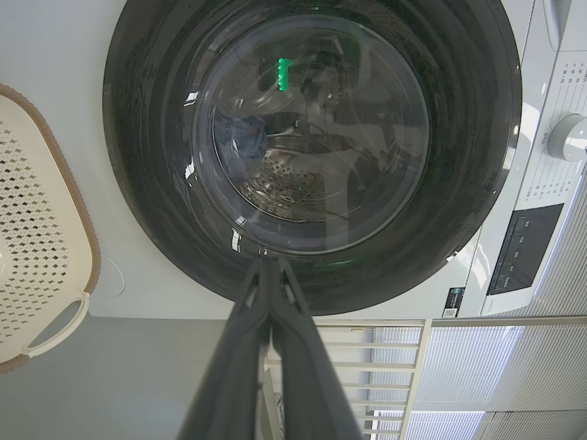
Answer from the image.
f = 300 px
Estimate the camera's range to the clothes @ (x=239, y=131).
15.6 inches
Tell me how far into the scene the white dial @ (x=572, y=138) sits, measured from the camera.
13.3 inches
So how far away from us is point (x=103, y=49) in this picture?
12.7 inches
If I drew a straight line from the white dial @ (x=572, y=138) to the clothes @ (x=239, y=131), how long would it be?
15.4 inches
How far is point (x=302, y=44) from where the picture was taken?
13.2 inches
